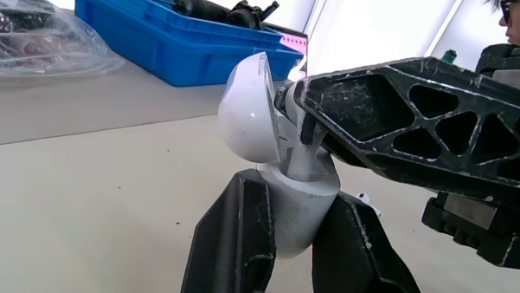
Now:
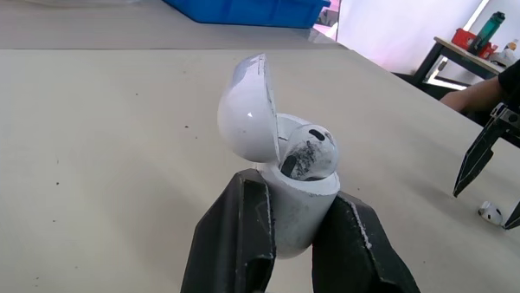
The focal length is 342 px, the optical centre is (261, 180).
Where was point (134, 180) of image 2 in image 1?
out of view
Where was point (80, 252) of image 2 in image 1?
out of view
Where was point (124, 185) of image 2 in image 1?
out of view
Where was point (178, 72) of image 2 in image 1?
[162, 150]
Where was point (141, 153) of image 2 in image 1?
[132, 267]
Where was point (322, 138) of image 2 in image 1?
on the gripper
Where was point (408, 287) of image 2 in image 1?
on the gripper
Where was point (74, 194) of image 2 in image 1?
out of view
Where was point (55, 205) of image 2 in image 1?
out of view
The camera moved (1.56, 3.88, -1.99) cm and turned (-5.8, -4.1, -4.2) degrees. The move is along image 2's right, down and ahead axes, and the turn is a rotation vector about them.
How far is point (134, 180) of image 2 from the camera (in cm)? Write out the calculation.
Same point in image 1: out of view, so can't triangulate
Estimated depth ≈ 18.5 cm
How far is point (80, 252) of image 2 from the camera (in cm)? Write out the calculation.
Same point in image 1: out of view, so can't triangulate
Estimated depth ≈ 14.2 cm
